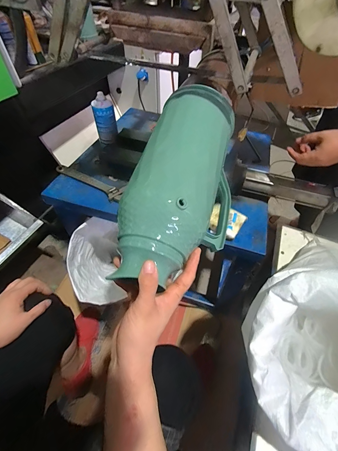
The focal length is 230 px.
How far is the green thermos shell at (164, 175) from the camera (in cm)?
39.5
